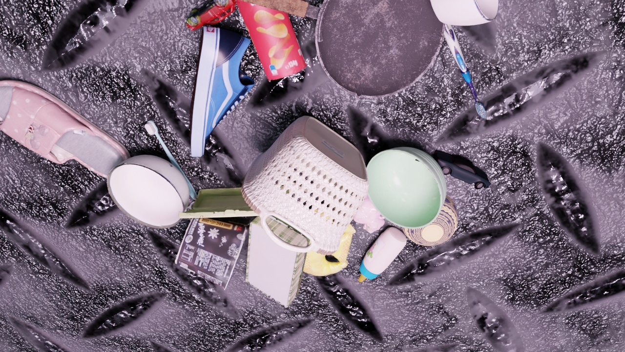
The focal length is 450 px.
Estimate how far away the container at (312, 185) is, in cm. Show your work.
Edge pixels: (342, 137), (272, 239)
Physical size across the line of sight: about 20.4 cm
Size in pixels = sqrt((342 - 272)^2 + (239 - 137)^2) = 124 px
Distance = focal length * physical size / size in pixels = 450 * 20.4 / 124 = 74.0 cm
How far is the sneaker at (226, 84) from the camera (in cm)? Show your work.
Edge pixels: (218, 27), (200, 157)
Physical size across the line of sight: about 22.1 cm
Size in pixels = sqrt((218 - 200)^2 + (157 - 27)^2) = 131 px
Distance = focal length * physical size / size in pixels = 450 * 22.1 / 131 = 75.9 cm
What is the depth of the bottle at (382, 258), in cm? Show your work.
Edge pixels: (400, 230), (359, 281)
Physical size across the line of sight: about 13.5 cm
Size in pixels = sqrt((400 - 359)^2 + (281 - 230)^2) = 65 px
Distance = focal length * physical size / size in pixels = 450 * 13.5 / 65 = 93.5 cm
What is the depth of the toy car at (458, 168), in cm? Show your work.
Edge pixels: (432, 156), (490, 182)
Physical size across the line of sight: about 11.4 cm
Size in pixels = sqrt((490 - 432)^2 + (182 - 156)^2) = 64 px
Distance = focal length * physical size / size in pixels = 450 * 11.4 / 64 = 80.2 cm
